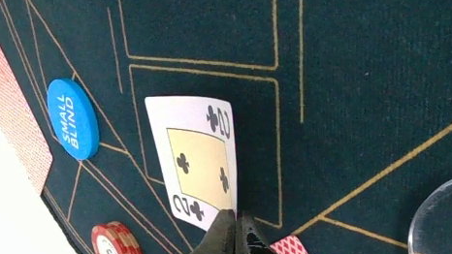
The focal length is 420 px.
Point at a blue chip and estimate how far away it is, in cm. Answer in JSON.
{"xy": [73, 117], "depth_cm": 24.6}
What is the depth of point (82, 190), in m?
0.284
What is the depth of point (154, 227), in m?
0.235
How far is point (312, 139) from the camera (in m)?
0.143
